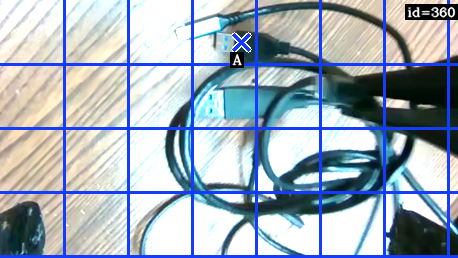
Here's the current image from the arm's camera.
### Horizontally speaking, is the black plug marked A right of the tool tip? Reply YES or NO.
YES

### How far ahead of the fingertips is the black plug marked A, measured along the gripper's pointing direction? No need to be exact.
163 mm

